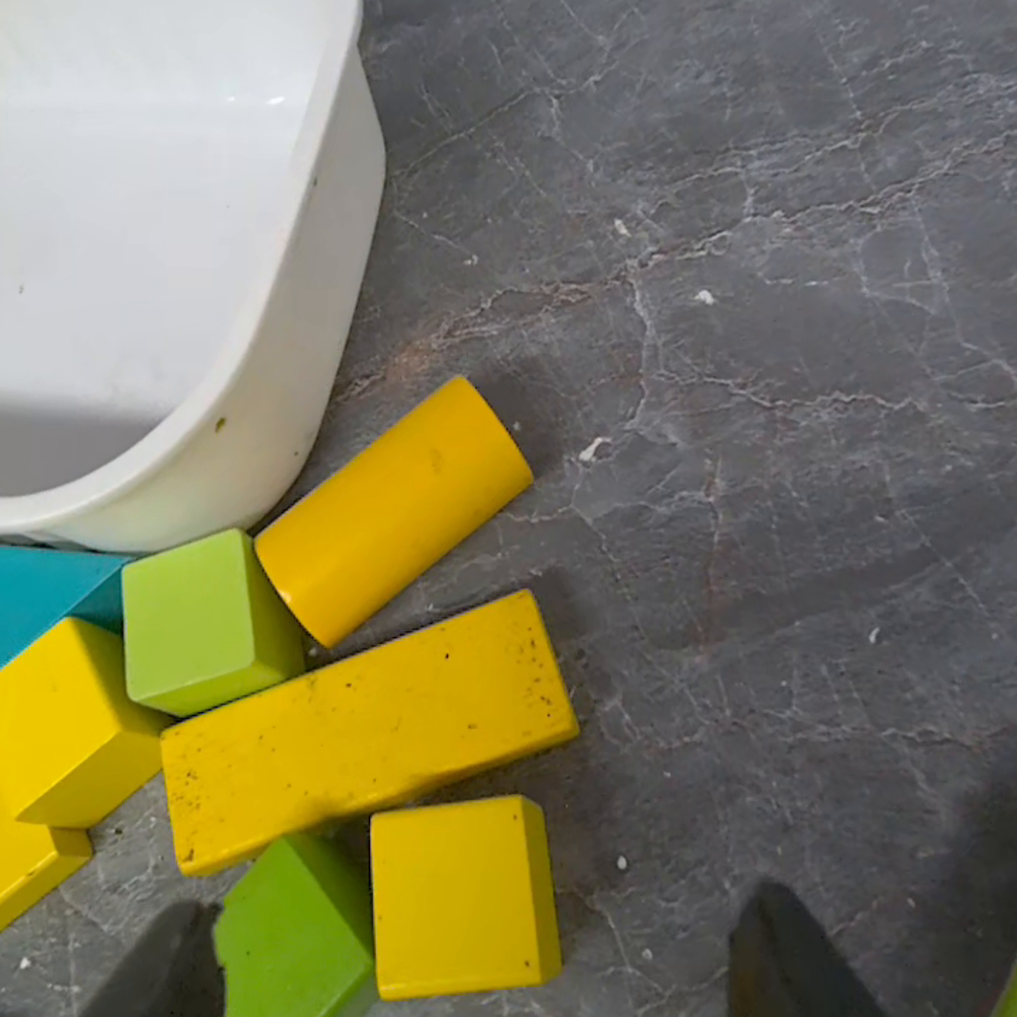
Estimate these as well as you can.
Prompt: Should the green block at pixel (290, 966) be slid right or left to be centred horizontally, assuming the camera doesn't move?
a. right b. left
Response: a.

Prompt: Is the 0.65 in opening of the gripper wide enough for the square yellow block at pixel (460, 895)?
a. Yes b. No
Response: b.

Prompt: Which direction, right or left, gets the square yellow block at pixel (460, 895) over to the green block at pixel (290, 966)?
a. right b. left
Response: b.

